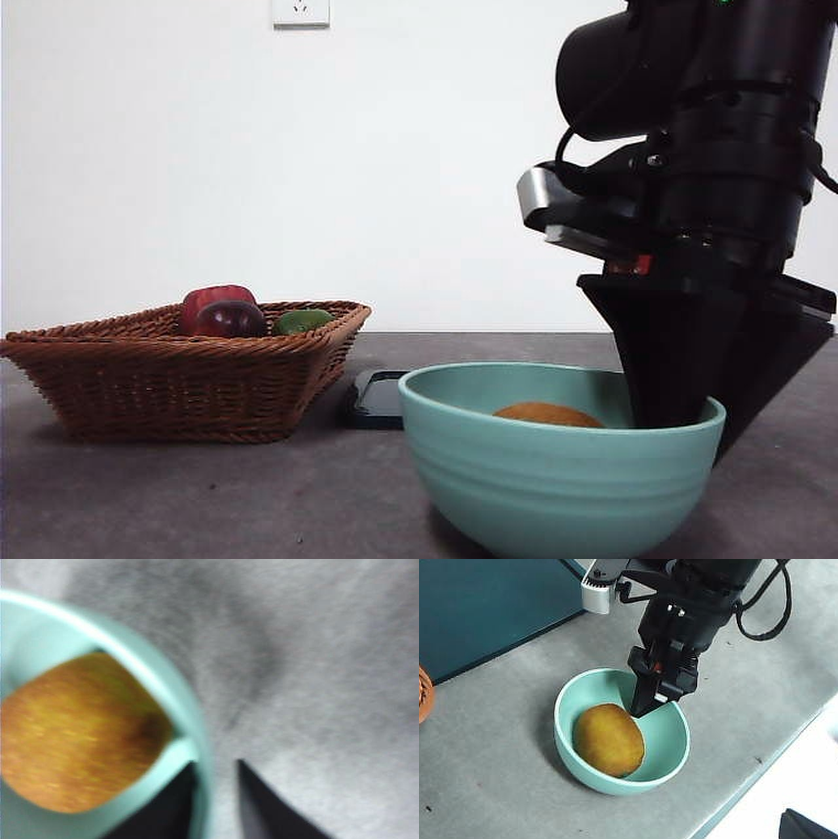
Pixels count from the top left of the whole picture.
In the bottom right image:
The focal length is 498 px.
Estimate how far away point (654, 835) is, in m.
0.433
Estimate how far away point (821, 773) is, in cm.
52.1
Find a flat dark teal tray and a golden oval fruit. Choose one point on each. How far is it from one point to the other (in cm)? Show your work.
Flat dark teal tray: pixel (468, 589), depth ≈ 54.0 cm
Golden oval fruit: pixel (609, 739), depth ≈ 42.1 cm
Gap across the image ≈ 21.4 cm
Depth gap = 54.0 − 42.1 = 11.9 cm
Distance = √(gap across the image² + depth gap²) = √(21.4² + 11.9²) = 24.5 cm
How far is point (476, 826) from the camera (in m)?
0.396
